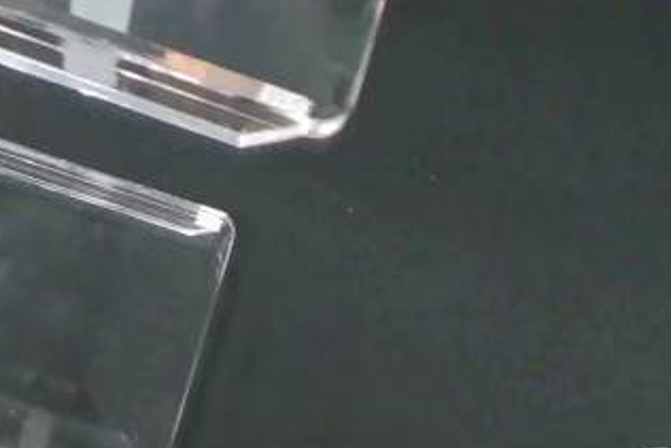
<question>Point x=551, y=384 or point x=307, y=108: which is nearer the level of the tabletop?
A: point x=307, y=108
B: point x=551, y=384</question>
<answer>B: point x=551, y=384</answer>
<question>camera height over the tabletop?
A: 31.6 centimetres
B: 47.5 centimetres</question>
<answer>A: 31.6 centimetres</answer>
